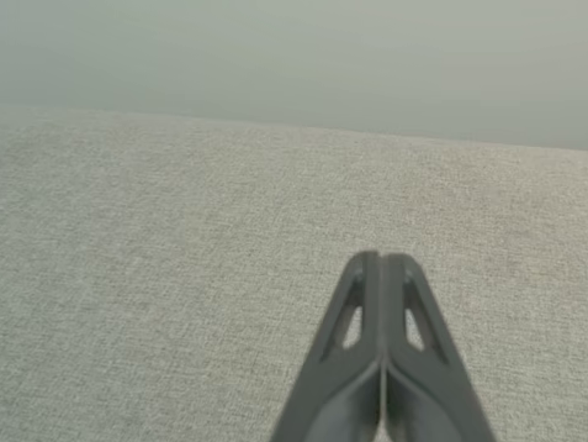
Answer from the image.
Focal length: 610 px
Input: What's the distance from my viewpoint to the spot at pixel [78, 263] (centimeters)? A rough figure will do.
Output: 34 cm
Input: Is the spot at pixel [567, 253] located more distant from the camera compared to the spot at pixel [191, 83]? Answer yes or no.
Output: no
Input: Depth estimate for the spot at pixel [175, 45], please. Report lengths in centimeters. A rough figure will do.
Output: 73 cm
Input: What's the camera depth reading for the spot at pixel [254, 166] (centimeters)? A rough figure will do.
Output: 42 cm
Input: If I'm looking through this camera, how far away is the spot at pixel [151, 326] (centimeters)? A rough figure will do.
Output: 30 cm
